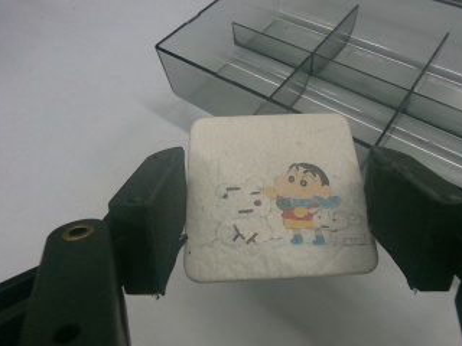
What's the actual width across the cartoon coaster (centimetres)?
5.0 cm.
